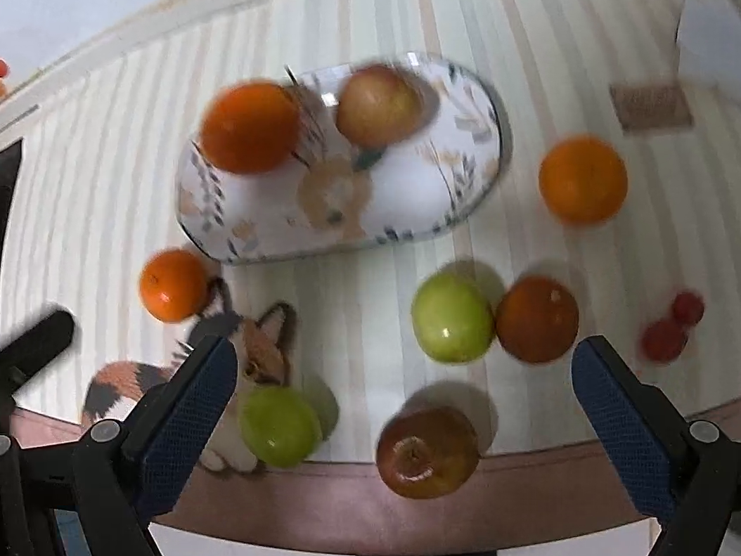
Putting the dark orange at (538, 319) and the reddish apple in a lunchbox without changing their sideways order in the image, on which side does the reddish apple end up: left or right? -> Left
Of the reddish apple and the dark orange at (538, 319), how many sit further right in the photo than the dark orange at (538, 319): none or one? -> None
